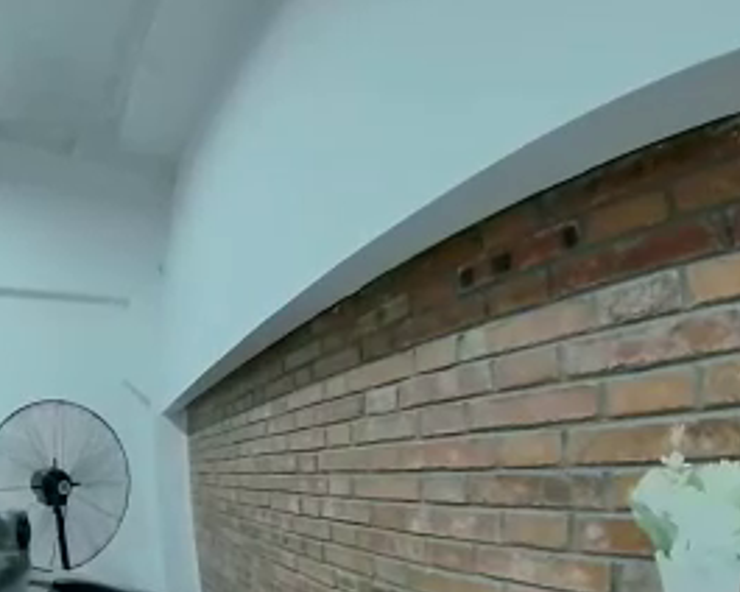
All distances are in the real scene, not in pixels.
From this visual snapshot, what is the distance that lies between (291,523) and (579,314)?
97.9 cm

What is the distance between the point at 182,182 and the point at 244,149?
1.368m

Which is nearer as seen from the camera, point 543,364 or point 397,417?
point 543,364

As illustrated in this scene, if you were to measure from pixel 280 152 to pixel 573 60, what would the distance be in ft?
2.781

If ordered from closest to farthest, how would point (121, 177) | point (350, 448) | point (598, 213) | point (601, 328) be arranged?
point (601, 328) < point (598, 213) < point (350, 448) < point (121, 177)

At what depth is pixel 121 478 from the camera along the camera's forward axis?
1.772 metres

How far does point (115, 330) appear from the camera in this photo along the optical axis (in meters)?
2.488

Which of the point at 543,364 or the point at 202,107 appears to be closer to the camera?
the point at 543,364

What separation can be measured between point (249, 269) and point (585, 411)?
0.948 meters

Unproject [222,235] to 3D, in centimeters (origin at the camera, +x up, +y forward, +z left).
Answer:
(21.3, 151.0, 50.4)

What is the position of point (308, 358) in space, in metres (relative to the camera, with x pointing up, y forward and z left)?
(-0.160, 1.122, 0.163)

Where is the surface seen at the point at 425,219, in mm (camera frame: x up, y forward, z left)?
(112, 624, -78)

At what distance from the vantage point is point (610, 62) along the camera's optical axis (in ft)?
1.266

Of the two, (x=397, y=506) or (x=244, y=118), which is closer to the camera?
(x=397, y=506)

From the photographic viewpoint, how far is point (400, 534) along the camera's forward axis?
696 millimetres

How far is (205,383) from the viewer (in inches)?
66.01

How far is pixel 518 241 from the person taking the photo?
61.3cm

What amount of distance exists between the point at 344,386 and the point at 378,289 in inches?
9.11

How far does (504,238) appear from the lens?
639 mm

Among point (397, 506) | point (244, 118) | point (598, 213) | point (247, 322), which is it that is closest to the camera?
point (598, 213)

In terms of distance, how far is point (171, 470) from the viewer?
7.430ft

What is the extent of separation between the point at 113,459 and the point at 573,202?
209.9 centimetres

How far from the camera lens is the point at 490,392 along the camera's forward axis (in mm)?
595
